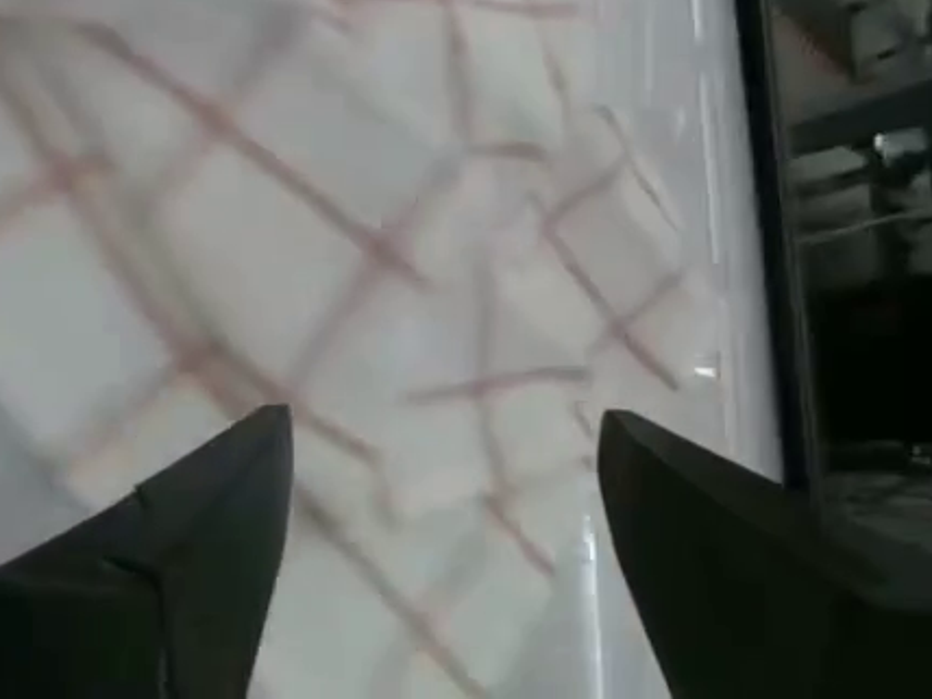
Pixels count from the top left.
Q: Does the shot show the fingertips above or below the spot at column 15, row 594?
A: above
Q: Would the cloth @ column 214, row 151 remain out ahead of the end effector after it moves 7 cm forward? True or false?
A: true
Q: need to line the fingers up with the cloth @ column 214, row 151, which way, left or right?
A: left
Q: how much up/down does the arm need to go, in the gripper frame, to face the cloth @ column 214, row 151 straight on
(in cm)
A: 2 cm up
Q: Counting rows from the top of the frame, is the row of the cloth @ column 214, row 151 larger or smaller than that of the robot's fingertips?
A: smaller
